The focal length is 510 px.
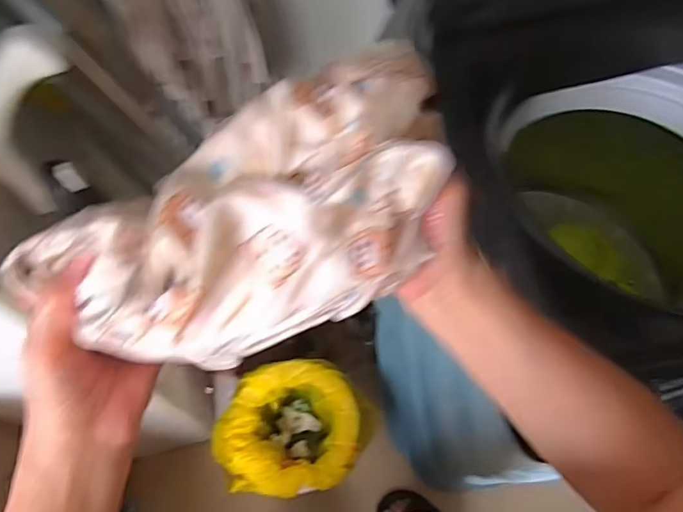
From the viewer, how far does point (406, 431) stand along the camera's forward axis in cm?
123.0

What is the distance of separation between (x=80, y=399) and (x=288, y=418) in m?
0.884

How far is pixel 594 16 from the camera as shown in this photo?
72.8 cm

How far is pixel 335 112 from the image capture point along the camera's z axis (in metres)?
0.252

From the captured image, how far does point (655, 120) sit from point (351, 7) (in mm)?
520

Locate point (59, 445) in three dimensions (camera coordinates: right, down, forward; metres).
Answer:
(-0.152, 0.102, 0.280)

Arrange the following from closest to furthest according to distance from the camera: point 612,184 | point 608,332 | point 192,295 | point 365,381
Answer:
point 192,295 → point 608,332 → point 612,184 → point 365,381

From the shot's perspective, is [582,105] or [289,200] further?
[582,105]

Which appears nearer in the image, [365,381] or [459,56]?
[459,56]

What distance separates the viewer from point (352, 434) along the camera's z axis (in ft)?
3.379

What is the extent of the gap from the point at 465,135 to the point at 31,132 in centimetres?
53.3

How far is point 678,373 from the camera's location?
20.09 inches

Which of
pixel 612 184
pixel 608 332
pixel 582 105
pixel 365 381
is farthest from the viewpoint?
pixel 365 381

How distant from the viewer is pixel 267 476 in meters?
0.979

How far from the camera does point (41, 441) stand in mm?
280

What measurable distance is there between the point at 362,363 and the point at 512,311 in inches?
41.02

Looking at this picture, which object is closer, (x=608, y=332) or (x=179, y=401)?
(x=608, y=332)

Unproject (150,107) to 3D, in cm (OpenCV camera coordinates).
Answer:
(-20.6, -16.0, 56.0)

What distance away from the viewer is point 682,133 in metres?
0.801

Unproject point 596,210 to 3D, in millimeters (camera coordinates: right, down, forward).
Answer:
(555, -98, 1102)

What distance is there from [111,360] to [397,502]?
110.6 cm

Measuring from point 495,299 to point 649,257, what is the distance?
2.943ft

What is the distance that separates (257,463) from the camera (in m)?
0.986
